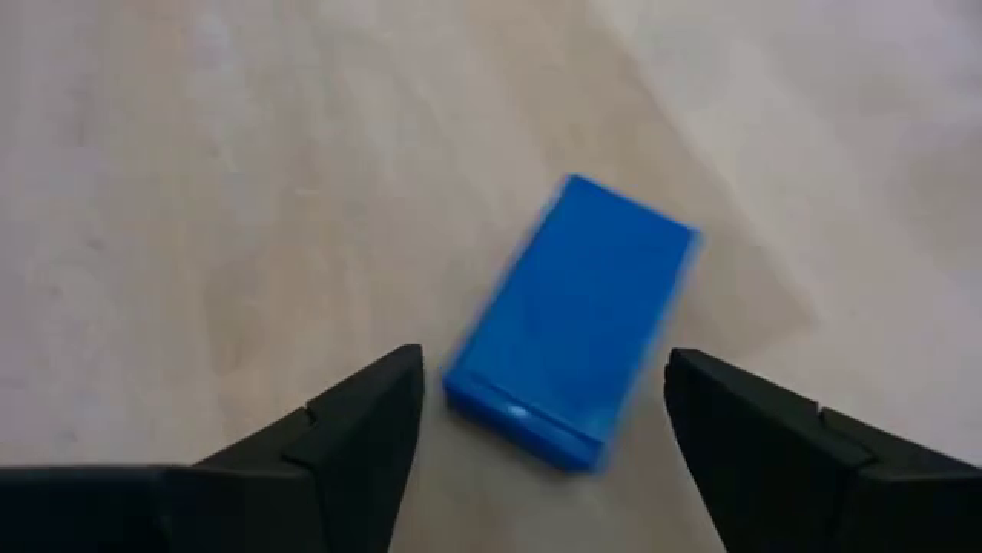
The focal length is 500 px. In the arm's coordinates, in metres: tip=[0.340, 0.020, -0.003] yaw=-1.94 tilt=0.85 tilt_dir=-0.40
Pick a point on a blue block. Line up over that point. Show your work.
Blue block: at (576, 314)
Spot straight below the gripper: (541, 362)
Gap right in the image ≈ 0.007 m
Gap up in the image ≈ 0.008 m
Image right, in the arm's axes = (cos(yaw), sin(yaw)) = (cos(-1.94), sin(-1.94)) = (-0.361, -0.933)
Image up, in the arm's axes = (-sin(yaw), cos(yaw)) = (0.933, -0.361)
Move = gap right × image right + gap up × image up = 0.007 × (-0.361, -0.933) + 0.008 × (0.933, -0.361) = (0.005, -0.009) m
New position = tip + move = (0.340, 0.020) + (0.005, -0.009) = (0.345, 0.011) m
Distance to move = √(0.005² + (-0.009)²) = 0.010 m
Already lined up (within 0.02 m)? 0.010 < 0.02, so yes
